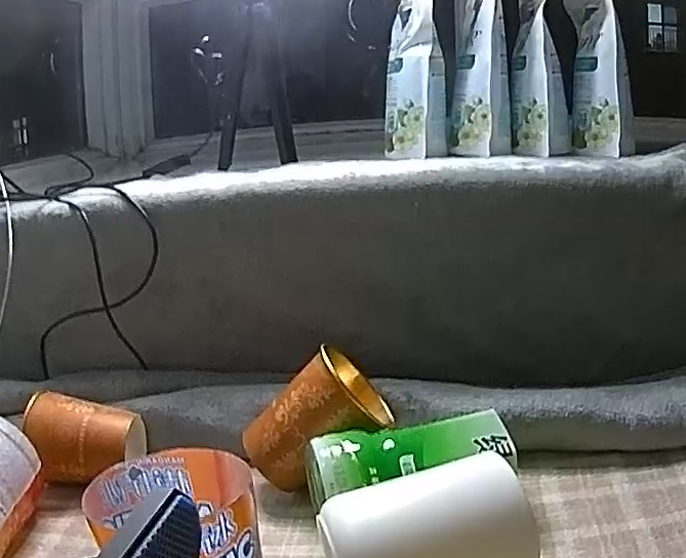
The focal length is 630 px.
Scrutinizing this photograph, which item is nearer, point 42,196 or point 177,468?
point 177,468

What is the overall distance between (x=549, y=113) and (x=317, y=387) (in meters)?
0.359

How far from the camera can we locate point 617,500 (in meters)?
0.353

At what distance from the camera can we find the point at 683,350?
1.444ft

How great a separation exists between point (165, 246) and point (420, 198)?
0.649 ft

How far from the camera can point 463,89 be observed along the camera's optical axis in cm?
59.4

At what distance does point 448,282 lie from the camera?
1.486 ft

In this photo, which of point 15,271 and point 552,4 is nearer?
point 15,271

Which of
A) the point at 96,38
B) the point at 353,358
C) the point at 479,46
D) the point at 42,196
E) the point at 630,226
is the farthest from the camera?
the point at 96,38

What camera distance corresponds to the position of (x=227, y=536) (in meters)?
0.198

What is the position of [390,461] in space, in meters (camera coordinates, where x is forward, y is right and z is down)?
(0.339, 0.024, 0.100)

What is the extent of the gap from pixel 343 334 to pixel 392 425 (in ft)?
0.290

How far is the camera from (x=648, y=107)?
112.7 centimetres

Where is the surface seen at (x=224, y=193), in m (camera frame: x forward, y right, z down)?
(0.465, -0.090, -0.064)

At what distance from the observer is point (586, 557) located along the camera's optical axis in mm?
310

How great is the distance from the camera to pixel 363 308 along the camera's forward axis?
1.535ft

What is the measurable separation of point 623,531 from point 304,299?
0.907ft

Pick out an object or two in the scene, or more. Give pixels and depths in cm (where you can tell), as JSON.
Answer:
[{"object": "grey rolled blanket", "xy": [558, 401], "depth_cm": 39.9}, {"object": "green cup", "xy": [414, 455]}, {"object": "white cup", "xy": [430, 553], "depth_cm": 26.5}]
